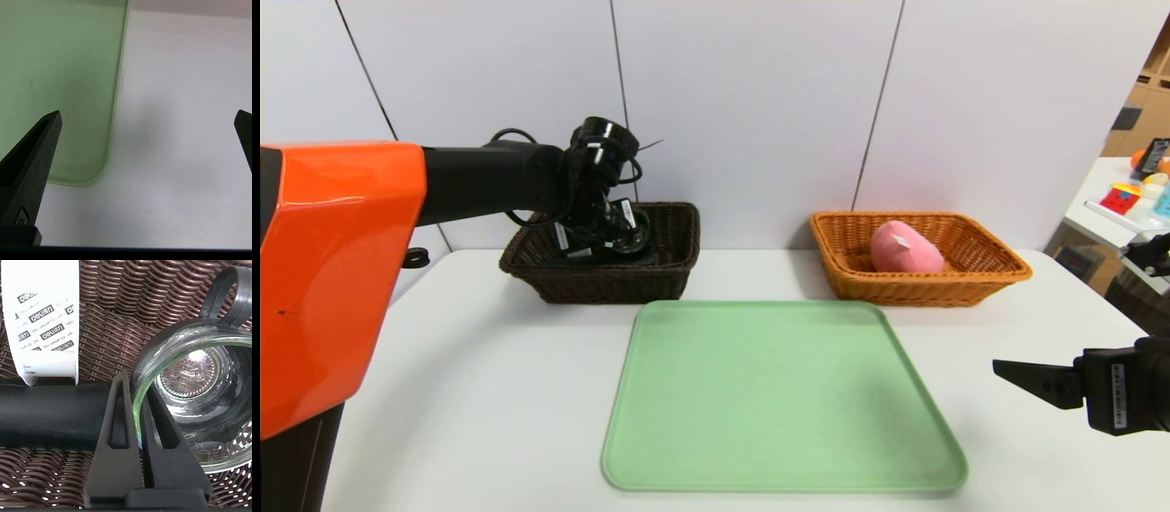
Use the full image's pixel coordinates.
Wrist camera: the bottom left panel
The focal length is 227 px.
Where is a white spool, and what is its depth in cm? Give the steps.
Location: (42, 319)
Edge pixels: (5, 323), (78, 323)
Span in the image = 78 - 5 = 73 px
Physical span ≈ 3.7 cm
Depth = focal length * physical span / span in the image = 227 * 3.7 / 73 = 11.5 cm
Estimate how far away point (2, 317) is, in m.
0.201
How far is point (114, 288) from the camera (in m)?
0.200
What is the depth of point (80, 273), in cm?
19.4
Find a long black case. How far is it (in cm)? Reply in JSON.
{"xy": [26, 414], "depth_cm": 14.6}
